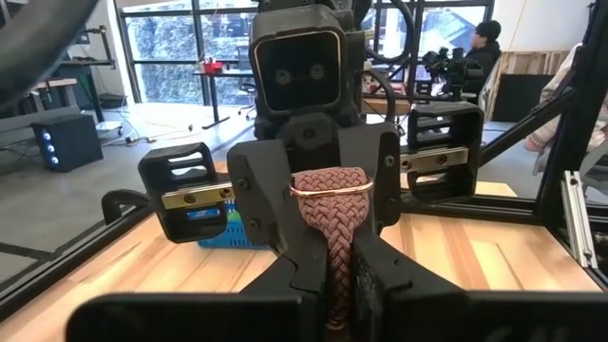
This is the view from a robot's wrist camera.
[INFO] distance camera to the spot at pixel (102, 74): 4.55 metres
[INFO] the spot at pixel (451, 141) camera distance: 0.17 metres
[INFO] 3D distance between the spot at pixel (451, 141) and the spot at pixel (102, 74): 5.57 metres
[INFO] camera depth of the spot at pixel (515, 108): 3.82 metres
[INFO] the spot at pixel (26, 200) depth value: 2.47 metres
[INFO] distance from camera to the spot at pixel (206, 251): 0.49 metres
[INFO] the spot at pixel (182, 81) distance to camera: 4.82 metres
[INFO] the spot at pixel (455, 66) range from camera: 1.76 metres
